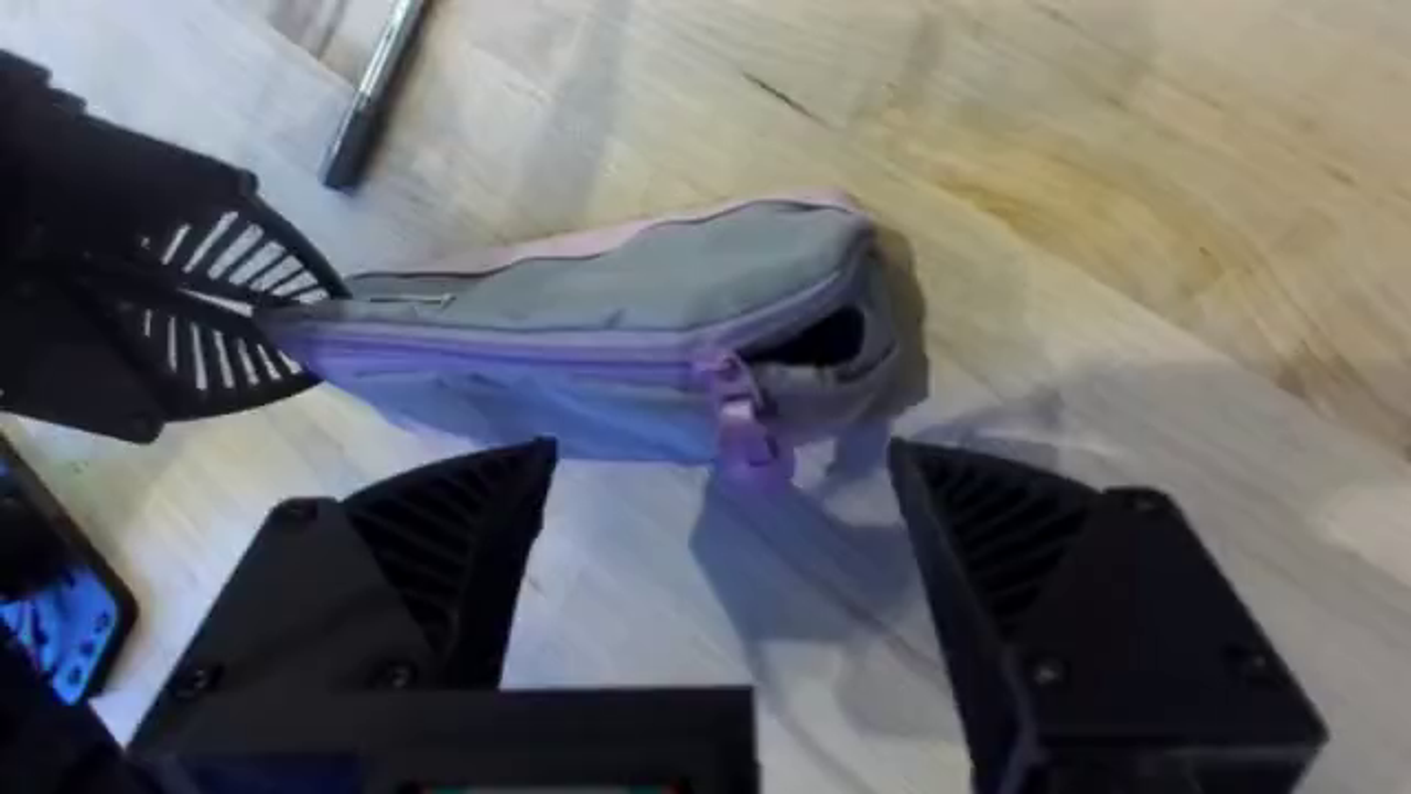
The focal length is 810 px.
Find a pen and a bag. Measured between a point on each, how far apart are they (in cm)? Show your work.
Pen: at (360, 131), depth ≈ 35.8 cm
Bag: at (677, 338), depth ≈ 20.1 cm
Difference in the image plane ≈ 17.9 cm
Depth difference = 35.8 - 20.1 = 15.7 cm
Straight-line distance = √(difference in the image plane² + depth difference²) = √(17.9² + 15.7²) = 23.8 cm
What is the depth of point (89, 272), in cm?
23.1
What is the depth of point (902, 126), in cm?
27.4
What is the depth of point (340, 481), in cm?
36.9
